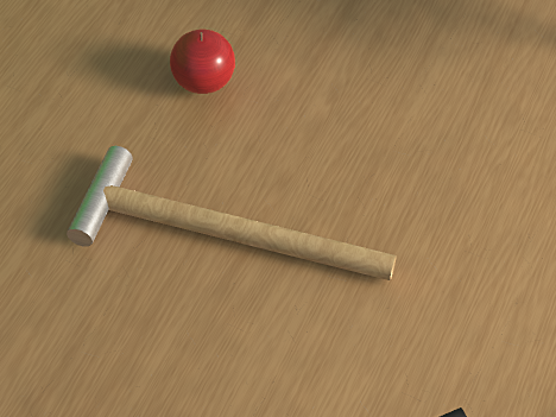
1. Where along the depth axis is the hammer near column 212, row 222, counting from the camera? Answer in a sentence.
I'd say 124.9 cm.
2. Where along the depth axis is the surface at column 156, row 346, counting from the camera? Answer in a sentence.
I'd say 119.0 cm.
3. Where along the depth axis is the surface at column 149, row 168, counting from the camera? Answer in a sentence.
I'd say 132.0 cm.
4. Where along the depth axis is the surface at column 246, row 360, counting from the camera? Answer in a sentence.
I'd say 118.2 cm.
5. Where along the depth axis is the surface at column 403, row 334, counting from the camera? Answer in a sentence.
I'd say 120.2 cm.
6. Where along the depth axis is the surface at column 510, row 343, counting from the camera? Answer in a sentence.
I'd say 119.7 cm.
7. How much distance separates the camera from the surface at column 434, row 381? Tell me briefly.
Roughly 117.1 cm from the viewpoint.
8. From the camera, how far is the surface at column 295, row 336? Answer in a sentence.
That's 119.8 cm.
